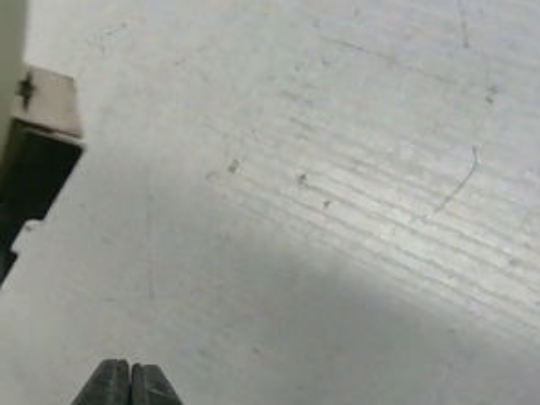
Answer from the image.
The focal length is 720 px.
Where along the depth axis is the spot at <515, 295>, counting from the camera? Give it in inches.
~7.9 in

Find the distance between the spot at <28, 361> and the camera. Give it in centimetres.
~25.2 cm

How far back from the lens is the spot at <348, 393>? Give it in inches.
~8.3 in

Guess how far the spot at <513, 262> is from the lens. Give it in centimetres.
~20.3 cm

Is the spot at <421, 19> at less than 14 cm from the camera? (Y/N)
N

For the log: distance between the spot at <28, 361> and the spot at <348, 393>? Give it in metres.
~0.119 m

